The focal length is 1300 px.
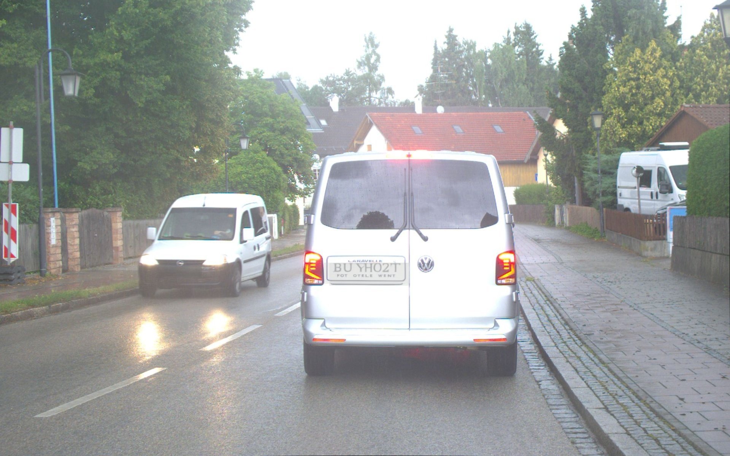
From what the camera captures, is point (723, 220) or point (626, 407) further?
point (723, 220)

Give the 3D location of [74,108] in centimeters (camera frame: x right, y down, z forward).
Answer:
(-702, -278, 3174)

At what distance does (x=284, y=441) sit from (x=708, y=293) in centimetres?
1174

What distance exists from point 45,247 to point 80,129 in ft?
17.4

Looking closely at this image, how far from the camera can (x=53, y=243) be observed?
26846 millimetres

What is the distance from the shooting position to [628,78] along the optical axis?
4730 cm

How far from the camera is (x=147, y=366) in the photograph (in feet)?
39.7

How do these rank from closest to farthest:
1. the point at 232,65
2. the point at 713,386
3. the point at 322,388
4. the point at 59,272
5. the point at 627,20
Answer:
the point at 713,386 < the point at 322,388 < the point at 59,272 < the point at 232,65 < the point at 627,20

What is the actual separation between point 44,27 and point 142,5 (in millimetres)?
4115

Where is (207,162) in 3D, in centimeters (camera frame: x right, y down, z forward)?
(-473, -184, 3955)

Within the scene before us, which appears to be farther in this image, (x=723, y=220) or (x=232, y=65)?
(x=232, y=65)

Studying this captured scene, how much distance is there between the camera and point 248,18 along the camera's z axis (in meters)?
45.0

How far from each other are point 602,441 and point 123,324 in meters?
9.53

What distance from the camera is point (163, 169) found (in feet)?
115

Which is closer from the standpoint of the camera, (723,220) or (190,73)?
(723,220)

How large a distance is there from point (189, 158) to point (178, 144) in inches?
215

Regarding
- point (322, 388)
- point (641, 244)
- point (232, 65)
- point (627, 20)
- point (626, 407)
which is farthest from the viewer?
point (627, 20)

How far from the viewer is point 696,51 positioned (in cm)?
4934

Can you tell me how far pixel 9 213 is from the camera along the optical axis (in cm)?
2580

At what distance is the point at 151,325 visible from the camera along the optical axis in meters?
16.5

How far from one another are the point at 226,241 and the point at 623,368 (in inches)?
477

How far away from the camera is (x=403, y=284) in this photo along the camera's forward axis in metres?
10.5

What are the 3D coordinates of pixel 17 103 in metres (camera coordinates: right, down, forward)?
(-8.50, -2.94, 32.10)
